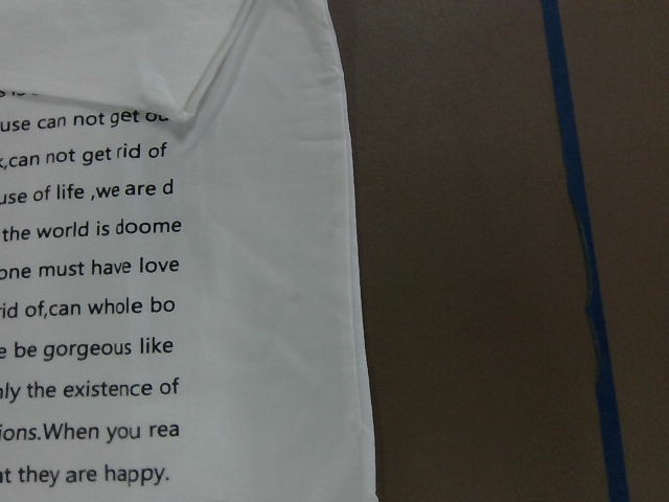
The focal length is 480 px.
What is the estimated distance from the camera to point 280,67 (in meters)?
0.288

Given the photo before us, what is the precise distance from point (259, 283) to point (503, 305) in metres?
0.134

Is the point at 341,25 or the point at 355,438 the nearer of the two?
the point at 355,438

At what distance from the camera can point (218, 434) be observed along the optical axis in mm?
260

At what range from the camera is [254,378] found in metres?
0.263

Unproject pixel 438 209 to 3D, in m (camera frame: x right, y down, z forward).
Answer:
(0.058, -0.022, 0.272)

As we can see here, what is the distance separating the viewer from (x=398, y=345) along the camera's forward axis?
26.2 cm

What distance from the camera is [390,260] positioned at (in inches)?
10.60

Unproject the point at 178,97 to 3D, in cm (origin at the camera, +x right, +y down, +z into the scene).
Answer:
(-9.4, -9.1, 29.0)

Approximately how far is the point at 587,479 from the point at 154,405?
9.12 inches

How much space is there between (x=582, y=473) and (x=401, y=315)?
0.121 meters

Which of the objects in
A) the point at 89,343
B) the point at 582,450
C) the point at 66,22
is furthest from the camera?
the point at 66,22

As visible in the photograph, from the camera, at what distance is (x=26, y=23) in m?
0.305

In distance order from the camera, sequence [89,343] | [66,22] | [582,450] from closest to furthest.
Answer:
[582,450], [89,343], [66,22]

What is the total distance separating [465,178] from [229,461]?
20.2 centimetres

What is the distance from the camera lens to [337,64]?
0.286 metres

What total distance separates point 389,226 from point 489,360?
9.0cm

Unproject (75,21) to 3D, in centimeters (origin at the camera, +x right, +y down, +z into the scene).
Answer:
(-16.3, -14.3, 30.3)

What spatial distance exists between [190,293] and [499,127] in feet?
0.654

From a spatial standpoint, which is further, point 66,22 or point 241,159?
point 66,22

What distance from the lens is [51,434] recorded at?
266mm

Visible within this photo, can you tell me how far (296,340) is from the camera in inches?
10.41
